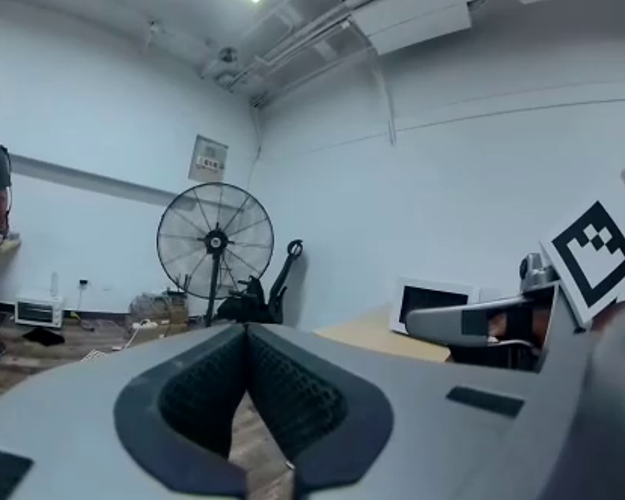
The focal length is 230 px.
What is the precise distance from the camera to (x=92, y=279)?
1.628 metres

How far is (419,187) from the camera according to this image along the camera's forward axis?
1838 millimetres

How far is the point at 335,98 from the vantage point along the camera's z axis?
2.330 metres

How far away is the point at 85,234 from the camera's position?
150.5cm

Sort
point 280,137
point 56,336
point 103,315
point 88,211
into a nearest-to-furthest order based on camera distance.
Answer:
point 56,336 < point 88,211 < point 103,315 < point 280,137

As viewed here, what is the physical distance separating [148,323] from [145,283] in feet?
1.612

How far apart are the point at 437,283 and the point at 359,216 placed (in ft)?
4.017

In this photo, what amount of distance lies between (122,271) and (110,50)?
2501 millimetres

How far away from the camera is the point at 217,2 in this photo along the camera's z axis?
1.318 m

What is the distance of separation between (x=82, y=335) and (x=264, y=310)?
170.9 centimetres

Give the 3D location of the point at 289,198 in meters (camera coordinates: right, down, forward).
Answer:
(-0.248, -0.600, 2.624)

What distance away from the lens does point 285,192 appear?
104.89 inches

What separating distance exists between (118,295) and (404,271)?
2.743 m

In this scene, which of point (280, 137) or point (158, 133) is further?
point (280, 137)

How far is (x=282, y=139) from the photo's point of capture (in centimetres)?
277.8

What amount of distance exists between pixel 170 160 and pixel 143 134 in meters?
0.421

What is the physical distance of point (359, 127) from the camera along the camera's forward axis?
85.29 inches

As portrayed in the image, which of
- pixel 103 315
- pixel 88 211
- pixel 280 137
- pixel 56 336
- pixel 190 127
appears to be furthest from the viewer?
pixel 280 137

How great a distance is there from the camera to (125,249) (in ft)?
6.126

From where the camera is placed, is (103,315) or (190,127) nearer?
(103,315)

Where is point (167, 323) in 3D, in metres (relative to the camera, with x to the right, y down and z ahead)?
(-1.433, 0.812, 2.040)

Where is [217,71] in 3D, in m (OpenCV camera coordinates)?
(-1.102, -2.302, 2.235)

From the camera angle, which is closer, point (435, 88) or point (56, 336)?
point (56, 336)
